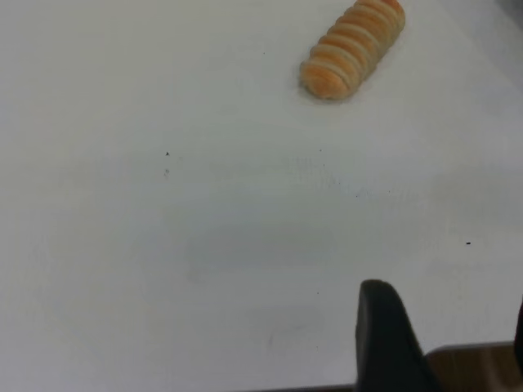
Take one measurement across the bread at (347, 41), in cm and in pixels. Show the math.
Actual size: about 6.2 cm
Edge pixels: (331, 27), (375, 65)
Size in pixels = sqrt((375 - 331)^2 + (65 - 27)^2) = 58 px
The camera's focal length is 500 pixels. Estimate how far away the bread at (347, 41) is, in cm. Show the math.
Depth = focal length * actual size / size in pixels = 500 * 6.2 / 58 = 53.4 cm
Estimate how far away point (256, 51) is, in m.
0.57
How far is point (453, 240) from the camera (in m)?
0.46
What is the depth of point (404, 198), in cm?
48.1
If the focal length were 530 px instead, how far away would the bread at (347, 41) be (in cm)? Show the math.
Depth = focal length * actual size / size in pixels = 530 * 6.2 / 58 = 56.7 cm
